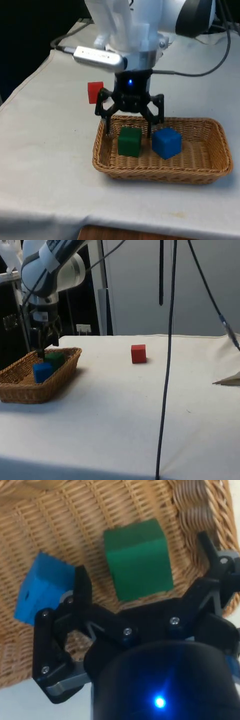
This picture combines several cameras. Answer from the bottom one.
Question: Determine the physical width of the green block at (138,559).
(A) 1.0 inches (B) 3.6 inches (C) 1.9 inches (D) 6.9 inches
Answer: (C) 1.9 inches

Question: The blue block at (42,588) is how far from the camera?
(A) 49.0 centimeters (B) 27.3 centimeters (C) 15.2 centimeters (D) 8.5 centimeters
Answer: (B) 27.3 centimeters

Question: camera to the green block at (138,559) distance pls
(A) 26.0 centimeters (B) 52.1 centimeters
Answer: (A) 26.0 centimeters

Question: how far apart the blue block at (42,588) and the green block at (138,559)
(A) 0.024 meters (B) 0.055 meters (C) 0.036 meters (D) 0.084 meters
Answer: (D) 0.084 meters

